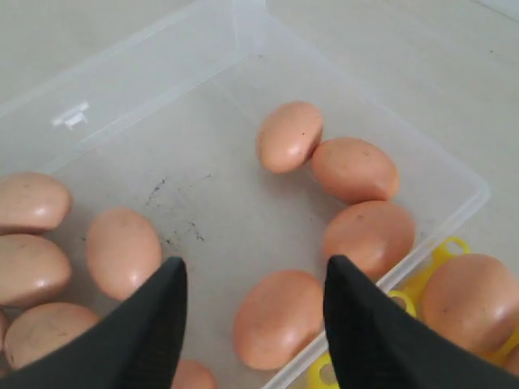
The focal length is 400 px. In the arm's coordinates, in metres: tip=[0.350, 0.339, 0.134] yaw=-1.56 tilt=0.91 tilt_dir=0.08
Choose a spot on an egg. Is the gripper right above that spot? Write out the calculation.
Egg: at (278, 319)
Spot straight below the gripper: (269, 340)
Offset right in the picture ≈ 0.005 m
Offset up in the picture ≈ 0.010 m
Picture right, in the arm's axes = (cos(yaw), sin(yaw)) = (cos(-1.56), sin(-1.56)) = (0.011, -1.000)
Picture up, in the arm's axes = (-sin(yaw), cos(yaw)) = (1.000, 0.011)
Move = offset right × picture right + offset up × picture up = 0.005 × (0.011, -1.000) + 0.010 × (1.000, 0.011) = (0.010, -0.005) m
New position = tip + move = (0.350, 0.339) + (0.010, -0.005) = (0.360, 0.334) m
Distance to move = √(0.010² + (-0.005)²) = 0.011 m
Lined up (within 0.02 m)? 0.011 < 0.02, so yes
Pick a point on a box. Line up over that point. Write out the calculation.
Box: at (147, 127)
Spot straight below the gripper: (269, 340)
Offset right in the picture ≈ -0.100 m
Offset up in the picture ≈ 0.171 m
Picture right, in the arm's axes = (cos(yaw), sin(yaw)) = (cos(-1.56), sin(-1.56)) = (0.011, -1.000)
Picture up, in the arm's axes = (-sin(yaw), cos(yaw)) = (1.000, 0.011)
Move = offset right × picture right + offset up × picture up = -0.100 × (0.011, -1.000) + 0.171 × (1.000, 0.011) = (0.170, 0.102) m
New position = tip + move = (0.350, 0.339) + (0.170, 0.102) = (0.520, 0.441) m
Distance to move = √(0.170² + 0.102²) = 0.198 m
Lined up before moving (within 0.02 m)? 0.198 ≥ 0.02, so no
